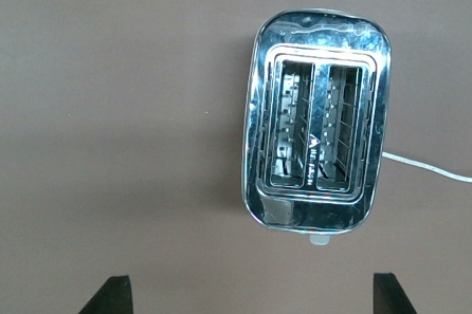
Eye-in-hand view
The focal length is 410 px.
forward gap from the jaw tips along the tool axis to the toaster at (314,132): 29 cm
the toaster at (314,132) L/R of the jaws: Right
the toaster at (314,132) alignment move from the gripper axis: 5 cm right, then 3 cm up
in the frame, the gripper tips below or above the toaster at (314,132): Below
